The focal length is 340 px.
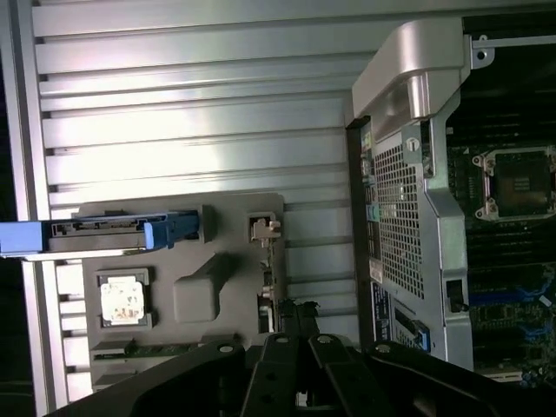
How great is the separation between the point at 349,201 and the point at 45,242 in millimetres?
271

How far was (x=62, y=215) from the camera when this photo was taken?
370mm

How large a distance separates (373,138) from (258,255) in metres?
0.167

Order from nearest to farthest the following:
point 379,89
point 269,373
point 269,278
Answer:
point 269,373, point 379,89, point 269,278

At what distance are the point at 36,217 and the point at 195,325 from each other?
0.211m

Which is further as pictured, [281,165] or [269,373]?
[281,165]

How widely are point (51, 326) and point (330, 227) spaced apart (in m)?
0.324

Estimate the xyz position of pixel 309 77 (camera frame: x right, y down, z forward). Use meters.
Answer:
(0.035, -0.145, 0.365)

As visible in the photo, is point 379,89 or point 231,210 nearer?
point 379,89

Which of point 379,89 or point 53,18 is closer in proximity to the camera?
point 379,89

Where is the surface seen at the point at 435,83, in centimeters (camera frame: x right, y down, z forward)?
(9.6, -7.8, 20.6)

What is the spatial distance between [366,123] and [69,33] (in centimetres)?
33.1

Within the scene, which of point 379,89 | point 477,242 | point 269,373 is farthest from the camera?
point 477,242

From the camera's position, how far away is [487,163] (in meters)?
0.350

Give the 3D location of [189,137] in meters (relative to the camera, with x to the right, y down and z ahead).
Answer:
(-0.094, -0.081, 0.367)

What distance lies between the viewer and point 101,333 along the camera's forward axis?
0.363 metres

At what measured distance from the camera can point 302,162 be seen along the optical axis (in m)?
0.368

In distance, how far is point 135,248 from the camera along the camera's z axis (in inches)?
8.55

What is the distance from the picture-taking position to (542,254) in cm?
35.6

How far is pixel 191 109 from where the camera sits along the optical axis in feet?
1.201

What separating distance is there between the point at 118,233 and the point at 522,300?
1.290 ft

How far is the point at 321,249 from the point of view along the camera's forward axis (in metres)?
0.372

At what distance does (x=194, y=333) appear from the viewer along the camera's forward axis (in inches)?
14.50
